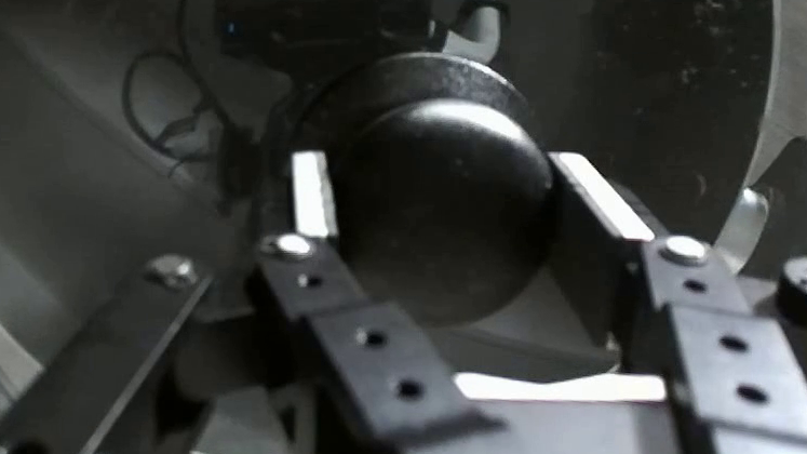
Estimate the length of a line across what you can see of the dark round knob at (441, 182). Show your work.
Physical size ≈ 4.5 cm
Edges: (430, 101), (462, 322)
Size in the image = √((462 - 430)² + (322 - 101)²) = 223 px
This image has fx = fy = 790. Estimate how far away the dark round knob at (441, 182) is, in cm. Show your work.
Distance from the camera = focal length × physical size / size in the image = 790 × 4.5 / 223 = 15.9 cm
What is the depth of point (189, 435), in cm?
11.8
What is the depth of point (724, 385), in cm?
9.0
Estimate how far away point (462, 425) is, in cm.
8.2
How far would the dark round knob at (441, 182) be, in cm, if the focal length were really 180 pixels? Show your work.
Distance from the camera = focal length × physical size / size in the image = 180 × 4.5 / 223 = 3.6 cm
